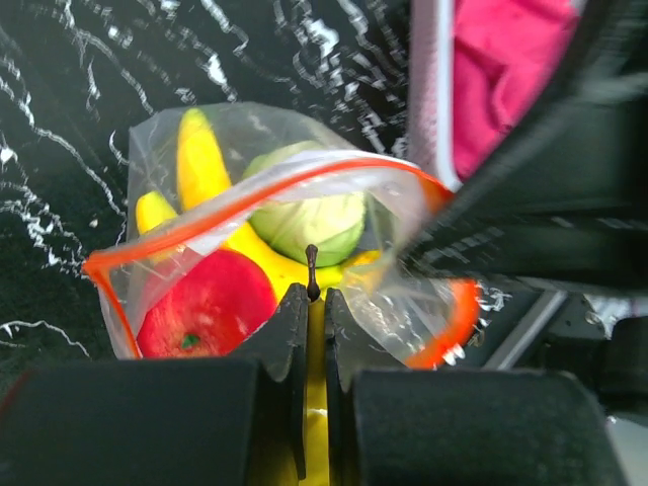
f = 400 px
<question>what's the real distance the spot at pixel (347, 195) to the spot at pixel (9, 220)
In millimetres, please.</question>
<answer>235</answer>
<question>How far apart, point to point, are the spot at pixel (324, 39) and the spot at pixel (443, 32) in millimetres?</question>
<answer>132</answer>
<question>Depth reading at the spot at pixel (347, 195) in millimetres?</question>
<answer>264</answer>
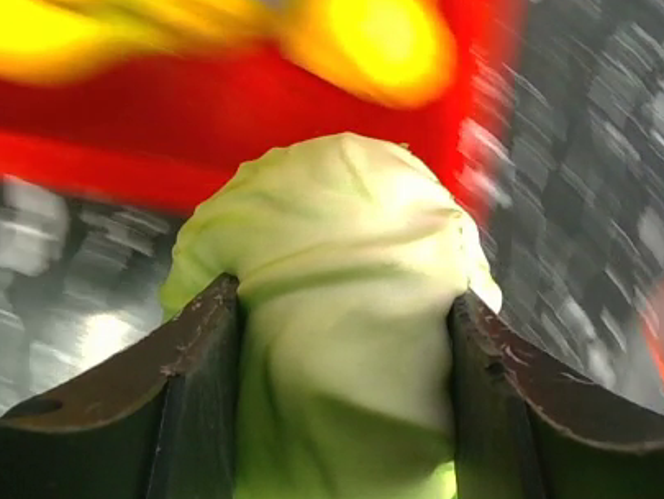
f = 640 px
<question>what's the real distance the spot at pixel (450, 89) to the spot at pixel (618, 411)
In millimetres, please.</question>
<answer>238</answer>
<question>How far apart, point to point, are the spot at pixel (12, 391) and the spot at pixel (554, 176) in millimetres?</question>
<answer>337</answer>
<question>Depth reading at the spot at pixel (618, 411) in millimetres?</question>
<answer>75</answer>
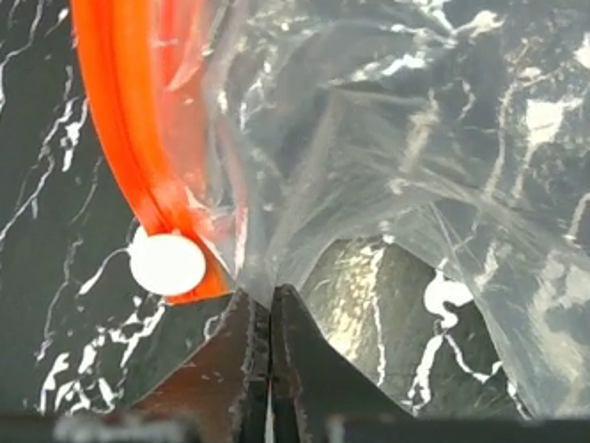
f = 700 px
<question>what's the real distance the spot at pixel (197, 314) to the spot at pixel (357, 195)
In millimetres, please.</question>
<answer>104</answer>
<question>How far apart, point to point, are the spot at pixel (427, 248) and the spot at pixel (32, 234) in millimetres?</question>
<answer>220</answer>
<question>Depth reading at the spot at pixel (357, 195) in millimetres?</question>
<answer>268</answer>
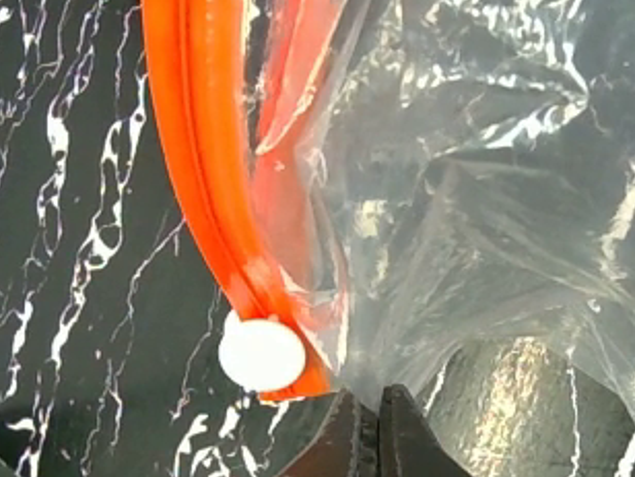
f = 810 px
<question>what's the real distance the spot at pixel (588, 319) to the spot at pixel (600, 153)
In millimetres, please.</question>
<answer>56</answer>
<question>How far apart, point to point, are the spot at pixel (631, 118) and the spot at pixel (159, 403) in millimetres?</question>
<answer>246</answer>
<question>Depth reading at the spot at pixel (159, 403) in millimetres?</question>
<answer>383</answer>
